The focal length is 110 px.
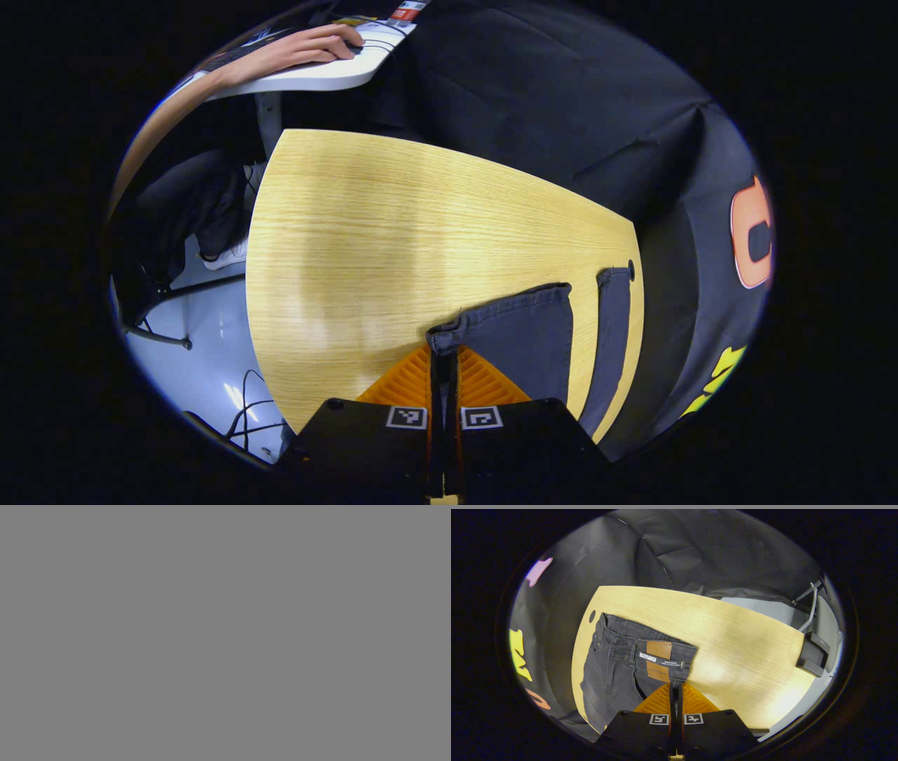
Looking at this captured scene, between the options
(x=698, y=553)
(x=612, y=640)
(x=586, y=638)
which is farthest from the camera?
(x=698, y=553)

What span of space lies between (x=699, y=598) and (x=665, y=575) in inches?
30.25

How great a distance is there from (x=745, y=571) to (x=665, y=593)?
733mm

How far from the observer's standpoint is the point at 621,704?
6.47 inches

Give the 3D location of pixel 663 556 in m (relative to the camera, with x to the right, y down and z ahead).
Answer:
(-0.076, -0.602, 0.550)

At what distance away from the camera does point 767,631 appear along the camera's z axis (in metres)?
0.102

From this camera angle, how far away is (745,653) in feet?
0.366

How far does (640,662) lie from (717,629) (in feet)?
0.397

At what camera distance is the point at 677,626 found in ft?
0.508

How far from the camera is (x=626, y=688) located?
0.546 ft

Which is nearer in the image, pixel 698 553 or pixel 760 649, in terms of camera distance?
pixel 760 649

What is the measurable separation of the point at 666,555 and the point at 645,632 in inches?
27.53

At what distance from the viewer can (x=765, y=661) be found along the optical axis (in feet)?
0.322

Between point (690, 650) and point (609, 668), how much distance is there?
17.1 centimetres

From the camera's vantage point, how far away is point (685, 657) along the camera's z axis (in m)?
0.137

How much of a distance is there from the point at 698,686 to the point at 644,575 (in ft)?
2.310

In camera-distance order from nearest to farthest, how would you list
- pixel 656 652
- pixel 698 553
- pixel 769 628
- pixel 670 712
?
pixel 670 712 → pixel 769 628 → pixel 656 652 → pixel 698 553

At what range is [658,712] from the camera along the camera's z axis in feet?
0.246

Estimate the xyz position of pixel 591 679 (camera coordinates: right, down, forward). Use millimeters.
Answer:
(-235, 133, 235)

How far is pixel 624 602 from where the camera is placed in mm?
233

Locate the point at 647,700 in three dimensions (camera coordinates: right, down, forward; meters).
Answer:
(-0.027, 0.069, 0.092)

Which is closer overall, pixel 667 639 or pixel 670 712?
pixel 670 712

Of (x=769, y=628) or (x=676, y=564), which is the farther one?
(x=676, y=564)
